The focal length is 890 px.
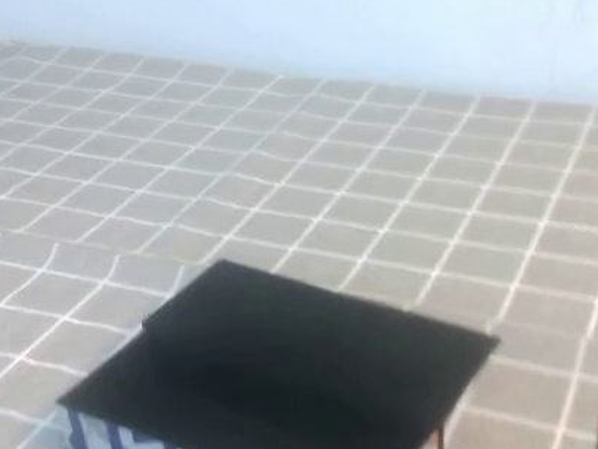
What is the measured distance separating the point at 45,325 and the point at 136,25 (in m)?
0.449

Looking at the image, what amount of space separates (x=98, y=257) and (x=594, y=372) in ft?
1.084

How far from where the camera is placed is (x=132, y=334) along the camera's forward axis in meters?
0.532

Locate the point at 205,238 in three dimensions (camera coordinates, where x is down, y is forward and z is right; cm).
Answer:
(1.0, 62.2, -6.4)

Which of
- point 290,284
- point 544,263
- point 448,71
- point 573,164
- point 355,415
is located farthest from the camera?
point 448,71

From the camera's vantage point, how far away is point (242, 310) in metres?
0.462

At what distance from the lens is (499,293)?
534 millimetres

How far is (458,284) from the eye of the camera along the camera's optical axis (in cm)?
54.6

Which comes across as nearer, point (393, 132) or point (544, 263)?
point (544, 263)

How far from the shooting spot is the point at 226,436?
388 mm

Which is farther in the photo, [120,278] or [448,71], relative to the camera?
[448,71]

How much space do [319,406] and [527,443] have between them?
0.107m

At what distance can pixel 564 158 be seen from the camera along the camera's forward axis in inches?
26.82

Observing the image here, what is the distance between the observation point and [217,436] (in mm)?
389

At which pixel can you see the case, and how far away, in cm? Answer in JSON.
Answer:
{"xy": [281, 386], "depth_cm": 40.9}

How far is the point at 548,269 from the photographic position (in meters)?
0.552

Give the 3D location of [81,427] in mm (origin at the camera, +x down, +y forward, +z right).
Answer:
(95, 422, -101)

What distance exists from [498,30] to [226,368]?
1.439 feet
